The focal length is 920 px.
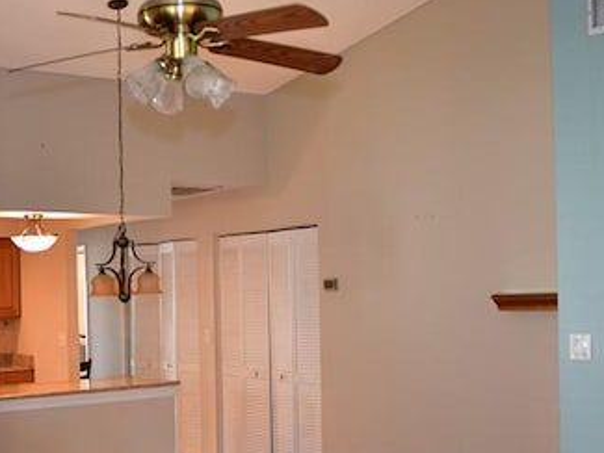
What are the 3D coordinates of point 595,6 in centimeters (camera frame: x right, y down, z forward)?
(129, -97, 432)

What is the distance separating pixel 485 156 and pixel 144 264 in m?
4.04

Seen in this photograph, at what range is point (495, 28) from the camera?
5836 millimetres

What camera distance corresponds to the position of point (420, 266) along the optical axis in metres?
6.26

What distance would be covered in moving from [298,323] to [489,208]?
2066 mm

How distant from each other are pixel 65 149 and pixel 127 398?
185cm

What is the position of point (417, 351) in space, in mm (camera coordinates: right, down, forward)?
(766, 844, 6244)

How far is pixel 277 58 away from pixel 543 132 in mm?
2607

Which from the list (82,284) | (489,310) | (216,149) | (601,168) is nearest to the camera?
(601,168)

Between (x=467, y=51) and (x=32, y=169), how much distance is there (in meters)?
3.00

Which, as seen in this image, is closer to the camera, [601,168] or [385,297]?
[601,168]

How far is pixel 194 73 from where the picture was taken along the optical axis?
270 cm

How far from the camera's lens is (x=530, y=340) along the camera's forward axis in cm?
560

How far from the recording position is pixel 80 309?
35.0ft

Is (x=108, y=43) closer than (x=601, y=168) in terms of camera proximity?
No

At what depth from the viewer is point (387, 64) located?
21.3ft

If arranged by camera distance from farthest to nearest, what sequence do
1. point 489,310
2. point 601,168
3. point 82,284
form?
point 82,284 > point 489,310 > point 601,168

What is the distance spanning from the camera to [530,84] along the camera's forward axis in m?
5.66

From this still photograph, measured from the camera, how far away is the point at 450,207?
6078 millimetres

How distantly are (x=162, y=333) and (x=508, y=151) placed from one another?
415 centimetres

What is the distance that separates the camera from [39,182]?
6.35 meters

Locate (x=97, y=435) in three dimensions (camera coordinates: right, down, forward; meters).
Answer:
(-1.45, 1.49, 6.37)
